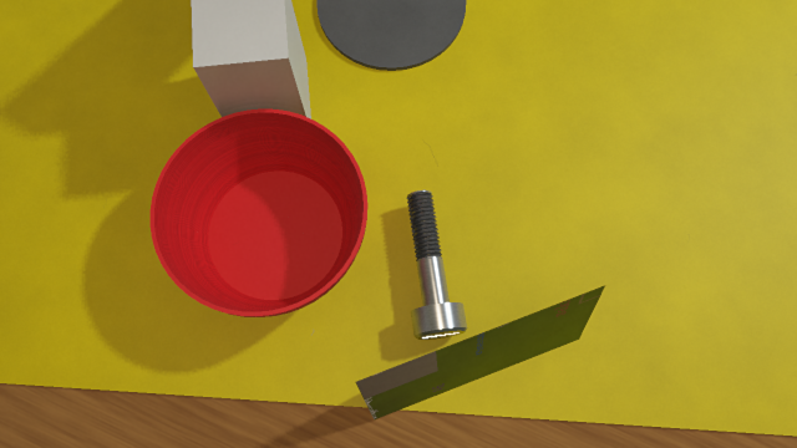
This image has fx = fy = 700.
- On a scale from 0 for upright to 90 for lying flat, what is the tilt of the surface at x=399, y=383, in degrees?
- ~12 deg
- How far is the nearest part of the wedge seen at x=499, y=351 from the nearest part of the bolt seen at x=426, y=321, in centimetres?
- ~1 cm
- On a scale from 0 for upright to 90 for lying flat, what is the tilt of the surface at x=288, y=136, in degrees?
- ~15 deg
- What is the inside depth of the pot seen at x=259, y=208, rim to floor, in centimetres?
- ~5 cm
